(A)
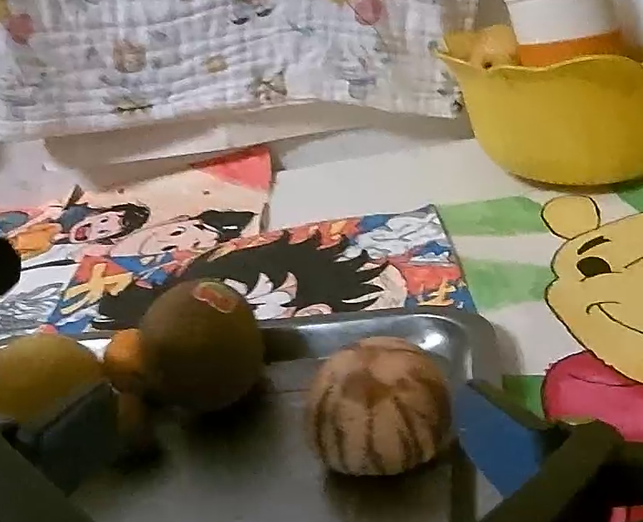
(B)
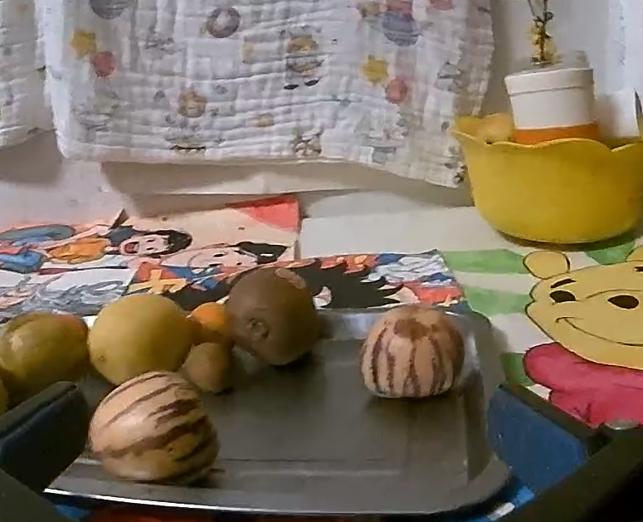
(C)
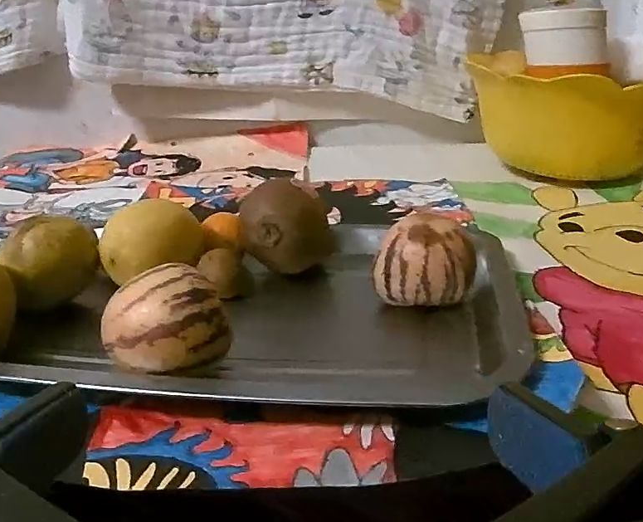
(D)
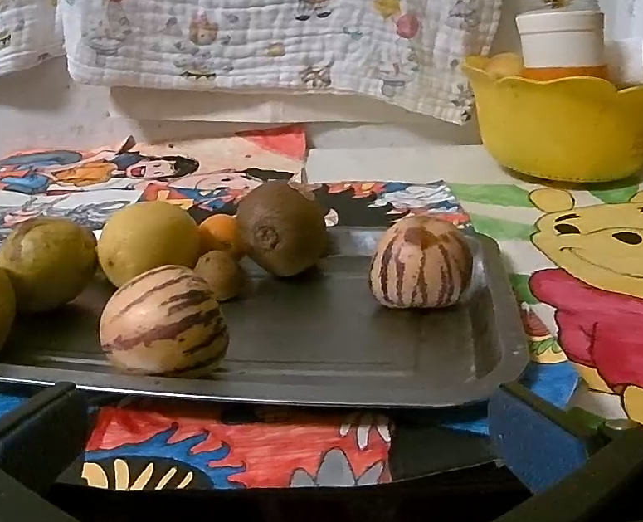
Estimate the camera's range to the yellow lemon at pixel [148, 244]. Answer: 331 millimeters
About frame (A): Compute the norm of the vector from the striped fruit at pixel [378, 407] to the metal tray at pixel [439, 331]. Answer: 94 millimeters
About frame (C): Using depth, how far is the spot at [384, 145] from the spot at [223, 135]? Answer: 180 millimeters
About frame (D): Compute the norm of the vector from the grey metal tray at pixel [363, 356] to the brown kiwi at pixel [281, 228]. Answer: 100 millimeters
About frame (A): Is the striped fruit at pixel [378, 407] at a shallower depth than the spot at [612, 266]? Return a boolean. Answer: true
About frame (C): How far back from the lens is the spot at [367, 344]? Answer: 289 millimeters
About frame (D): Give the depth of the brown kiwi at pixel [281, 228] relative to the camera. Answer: 348 millimeters
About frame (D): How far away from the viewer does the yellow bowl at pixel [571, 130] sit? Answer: 480 millimeters
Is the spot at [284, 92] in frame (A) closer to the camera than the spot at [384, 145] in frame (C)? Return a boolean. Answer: true
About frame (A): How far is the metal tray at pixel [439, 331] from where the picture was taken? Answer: 281 millimeters
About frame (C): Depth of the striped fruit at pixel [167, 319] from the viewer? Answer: 231 millimeters
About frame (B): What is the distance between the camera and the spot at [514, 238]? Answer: 565 millimeters
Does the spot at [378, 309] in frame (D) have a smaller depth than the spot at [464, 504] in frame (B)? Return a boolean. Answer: false
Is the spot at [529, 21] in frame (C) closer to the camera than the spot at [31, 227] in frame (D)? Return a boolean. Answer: false
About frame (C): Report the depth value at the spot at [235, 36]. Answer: 618 millimeters
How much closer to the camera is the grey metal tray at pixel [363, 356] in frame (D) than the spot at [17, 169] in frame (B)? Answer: 404 millimeters
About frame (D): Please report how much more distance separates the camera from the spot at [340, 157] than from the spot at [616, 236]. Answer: 229 millimeters
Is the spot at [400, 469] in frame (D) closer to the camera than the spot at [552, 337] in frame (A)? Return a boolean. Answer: true
